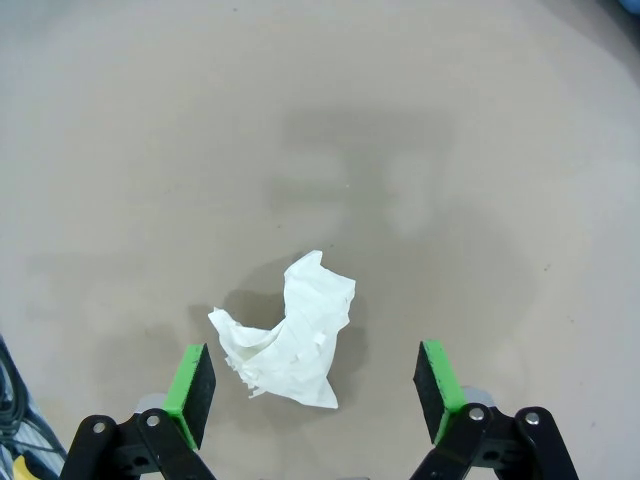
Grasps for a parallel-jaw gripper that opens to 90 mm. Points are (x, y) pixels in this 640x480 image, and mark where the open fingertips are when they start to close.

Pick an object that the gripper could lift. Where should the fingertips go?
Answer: [[197, 309], [371, 330]]

